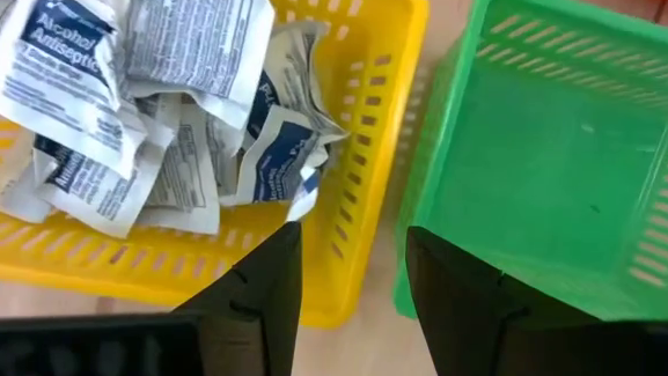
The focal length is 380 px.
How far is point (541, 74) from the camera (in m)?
0.176
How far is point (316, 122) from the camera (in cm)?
15.1
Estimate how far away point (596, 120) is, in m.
0.191
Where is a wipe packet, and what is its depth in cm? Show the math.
Location: (52, 63)
Endpoints: (48, 136), (112, 10)
Apparent span = sqrt((112 - 48)^2 + (136 - 10)^2) = 141 px
Real span ≈ 4.3 cm
Distance = focal length * real span / apparent span = 380 * 4.3 / 141 = 11.6 cm
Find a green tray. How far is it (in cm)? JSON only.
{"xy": [549, 184], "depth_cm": 19.6}
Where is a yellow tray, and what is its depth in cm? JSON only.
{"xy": [155, 266], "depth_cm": 13.6}
